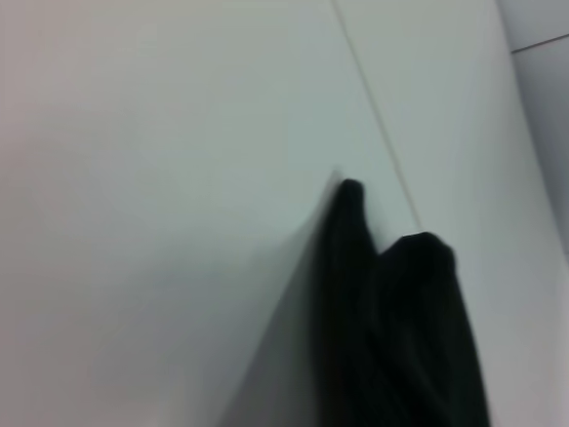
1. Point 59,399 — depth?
6.0 inches.
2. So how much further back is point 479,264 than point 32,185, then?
15.0 inches.
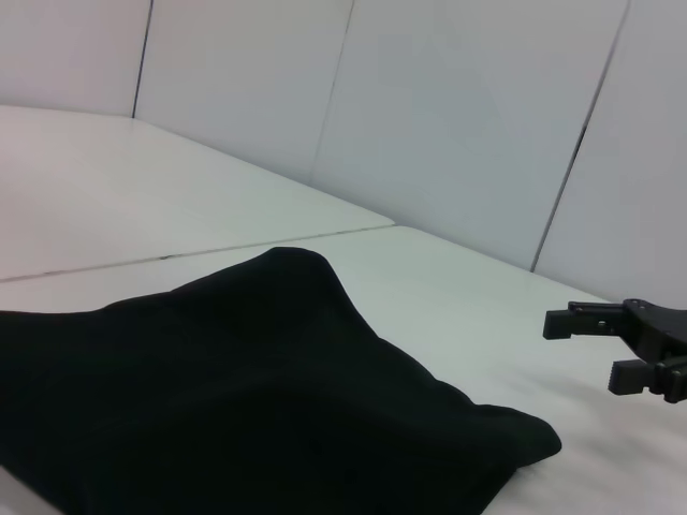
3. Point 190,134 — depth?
43.5 inches.
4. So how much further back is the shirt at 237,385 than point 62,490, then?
4.0 inches.
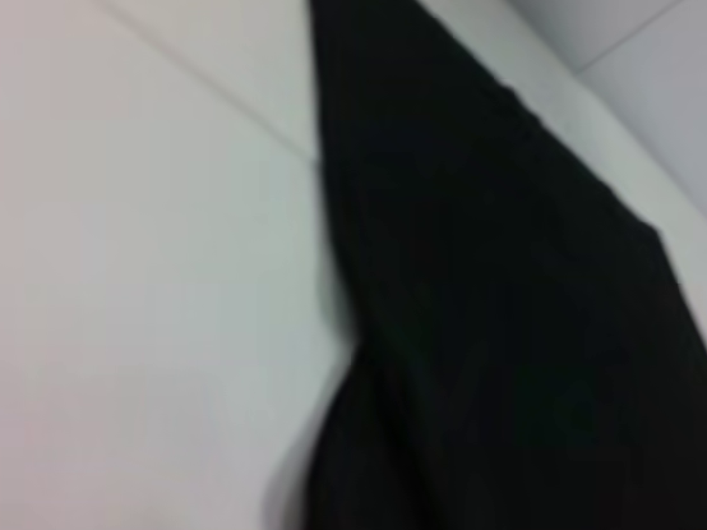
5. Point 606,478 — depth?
16.4 inches.
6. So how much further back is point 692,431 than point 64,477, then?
15.0 inches.
